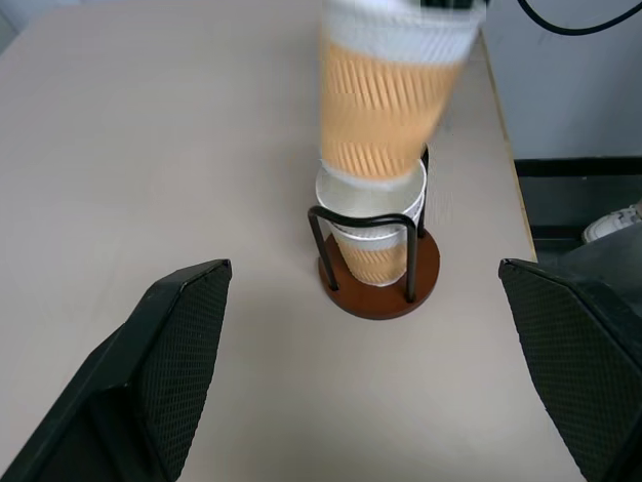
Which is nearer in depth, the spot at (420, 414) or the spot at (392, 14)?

The spot at (392, 14).

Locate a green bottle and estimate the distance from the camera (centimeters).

Can't see any green bottle.

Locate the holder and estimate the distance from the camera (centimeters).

(373, 231), 25 centimetres

